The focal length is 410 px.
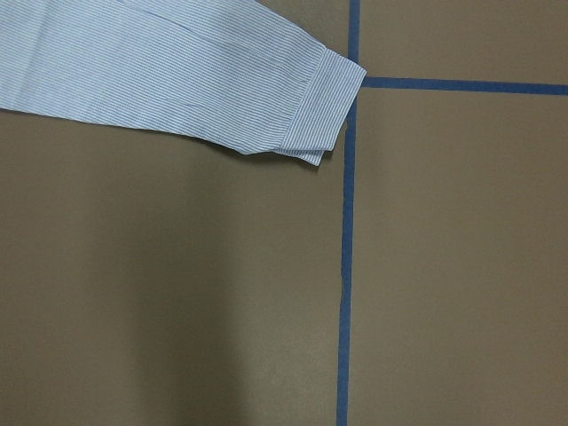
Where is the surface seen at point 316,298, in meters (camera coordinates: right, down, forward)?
(0.029, 0.080, 0.376)

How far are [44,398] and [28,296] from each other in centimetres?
9.3

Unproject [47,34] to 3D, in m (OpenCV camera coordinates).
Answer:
(-0.216, -0.161, 0.371)

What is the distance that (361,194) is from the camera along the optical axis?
38.0 cm

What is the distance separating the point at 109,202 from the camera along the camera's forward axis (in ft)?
1.221

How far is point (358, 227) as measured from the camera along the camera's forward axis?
37.9cm

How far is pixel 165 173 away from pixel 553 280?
37.4 centimetres

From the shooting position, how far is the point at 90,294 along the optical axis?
1.212 ft

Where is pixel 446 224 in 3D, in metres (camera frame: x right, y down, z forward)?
(0.150, 0.012, 0.381)

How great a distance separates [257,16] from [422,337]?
1.095 ft

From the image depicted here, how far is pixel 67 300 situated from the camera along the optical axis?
0.369 metres

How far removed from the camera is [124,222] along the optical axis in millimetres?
372

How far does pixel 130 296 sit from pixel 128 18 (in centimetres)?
25.4

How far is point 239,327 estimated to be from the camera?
373 millimetres

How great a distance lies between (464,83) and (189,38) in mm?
260

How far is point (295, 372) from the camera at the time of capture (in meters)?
0.374

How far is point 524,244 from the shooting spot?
1.258 feet

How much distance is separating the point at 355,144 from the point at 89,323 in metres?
0.292
